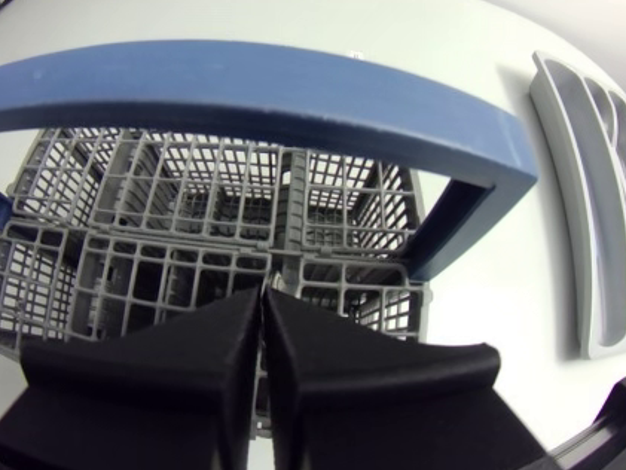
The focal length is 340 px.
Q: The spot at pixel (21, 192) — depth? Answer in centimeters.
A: Roughly 13.6 cm.
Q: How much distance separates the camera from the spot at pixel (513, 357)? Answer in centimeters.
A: Roughly 24.9 cm.
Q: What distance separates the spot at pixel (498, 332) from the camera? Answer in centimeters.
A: Roughly 25.6 cm.
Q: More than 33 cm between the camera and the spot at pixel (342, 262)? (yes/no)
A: No.
